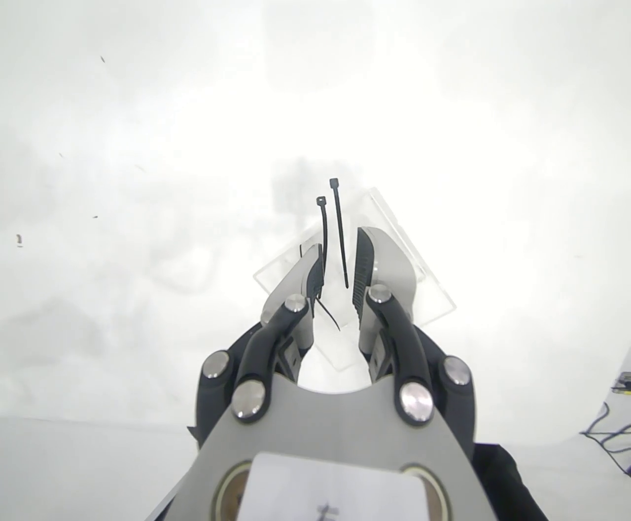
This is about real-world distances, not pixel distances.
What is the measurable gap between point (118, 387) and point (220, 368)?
28.0 cm

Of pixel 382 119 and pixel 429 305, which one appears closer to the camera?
pixel 382 119

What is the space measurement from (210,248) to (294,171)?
0.313 feet

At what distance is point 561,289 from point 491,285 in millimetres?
54

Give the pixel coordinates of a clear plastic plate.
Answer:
(425, 290)

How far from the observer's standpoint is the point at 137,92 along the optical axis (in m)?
0.150

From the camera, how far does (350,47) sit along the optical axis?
136mm

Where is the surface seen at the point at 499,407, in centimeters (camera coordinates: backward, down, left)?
(-21.4, 16.0, -16.1)

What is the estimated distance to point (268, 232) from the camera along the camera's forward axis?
17.7cm

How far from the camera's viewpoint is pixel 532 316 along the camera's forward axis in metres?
0.185

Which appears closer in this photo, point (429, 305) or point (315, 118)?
point (315, 118)

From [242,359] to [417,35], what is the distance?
19.1 cm

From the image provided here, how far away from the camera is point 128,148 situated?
16.2 cm

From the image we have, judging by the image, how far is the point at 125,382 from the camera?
0.757 feet

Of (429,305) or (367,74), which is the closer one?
(367,74)

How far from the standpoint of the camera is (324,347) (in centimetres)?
20.7

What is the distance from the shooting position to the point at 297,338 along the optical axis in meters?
0.079

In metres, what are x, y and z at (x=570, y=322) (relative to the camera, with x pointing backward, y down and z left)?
(-0.184, 0.066, -0.198)
